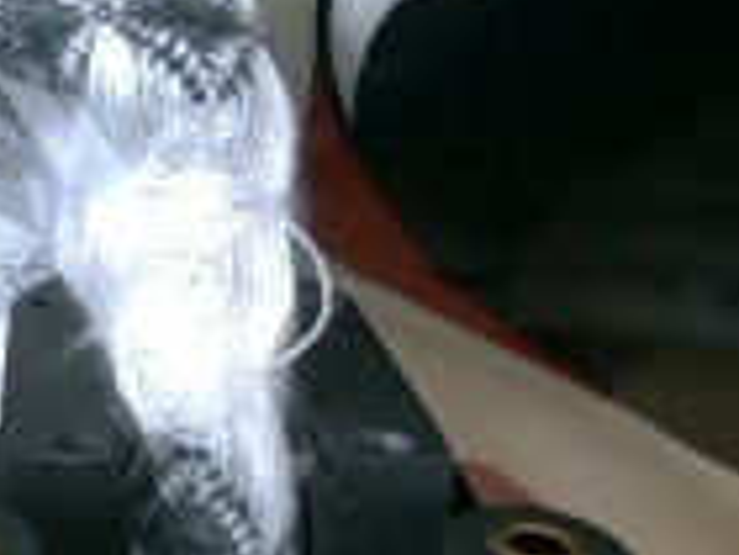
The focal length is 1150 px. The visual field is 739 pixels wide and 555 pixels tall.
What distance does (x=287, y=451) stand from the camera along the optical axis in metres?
0.082

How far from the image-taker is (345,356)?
92 millimetres

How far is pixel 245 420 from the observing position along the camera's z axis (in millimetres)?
81

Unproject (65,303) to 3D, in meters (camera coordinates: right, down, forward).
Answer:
(-0.025, 0.002, 0.094)

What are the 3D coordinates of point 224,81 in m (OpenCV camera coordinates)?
(-0.011, -0.015, 0.086)

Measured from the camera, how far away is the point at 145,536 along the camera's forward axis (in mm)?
81

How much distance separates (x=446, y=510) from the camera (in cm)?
8.1

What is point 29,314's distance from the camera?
0.306 feet

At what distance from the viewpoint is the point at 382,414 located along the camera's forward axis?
0.084 metres

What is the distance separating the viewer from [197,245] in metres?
0.084

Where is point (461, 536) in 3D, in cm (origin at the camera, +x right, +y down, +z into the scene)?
(0.5, 1.7, 7.6)

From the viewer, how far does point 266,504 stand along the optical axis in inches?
3.16
